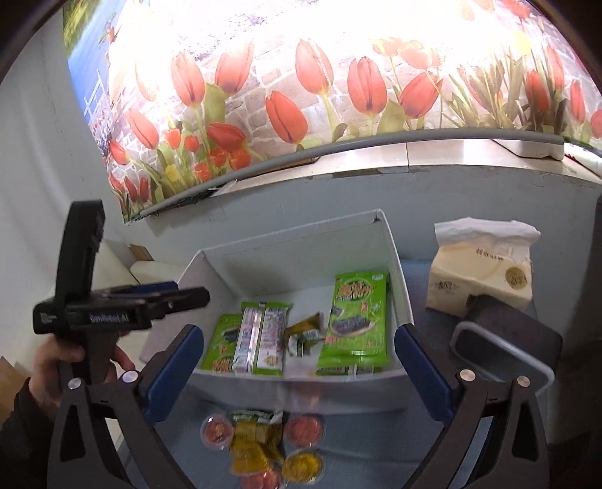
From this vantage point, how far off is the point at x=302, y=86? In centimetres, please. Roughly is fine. 29
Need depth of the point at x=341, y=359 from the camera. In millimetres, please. 234
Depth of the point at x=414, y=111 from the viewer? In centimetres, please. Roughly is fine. 27
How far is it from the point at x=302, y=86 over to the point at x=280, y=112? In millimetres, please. 62
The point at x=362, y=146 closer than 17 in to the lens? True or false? True.
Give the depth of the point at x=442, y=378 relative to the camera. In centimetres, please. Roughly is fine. 6
